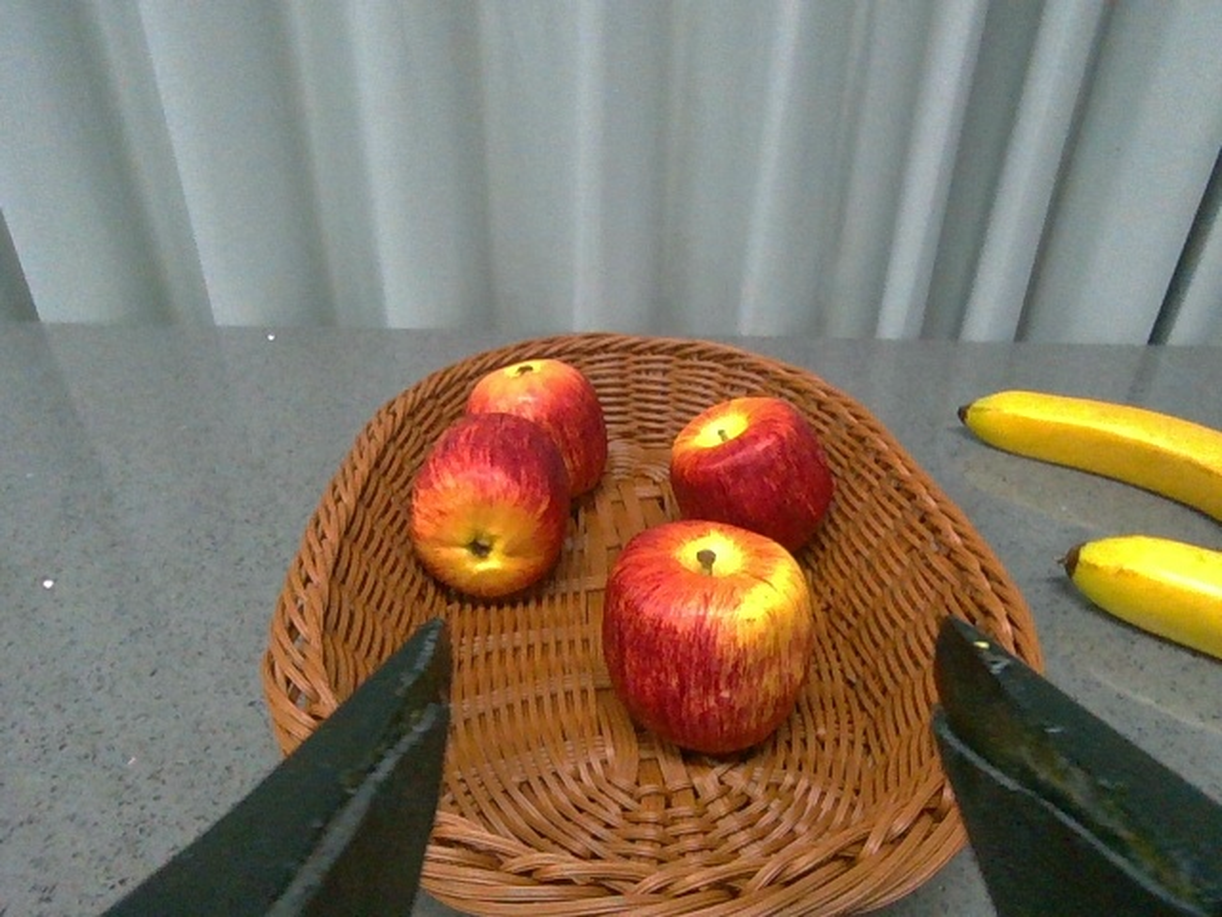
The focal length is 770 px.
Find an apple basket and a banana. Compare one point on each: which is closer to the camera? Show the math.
Apple basket: pixel (569, 812), depth ≈ 23.3 cm
Banana: pixel (1152, 449), depth ≈ 42.3 cm
Depths: 23.3 < 42.3
Closer to the camera: apple basket
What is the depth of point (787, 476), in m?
0.308
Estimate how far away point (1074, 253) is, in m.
0.635
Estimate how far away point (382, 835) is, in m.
0.076
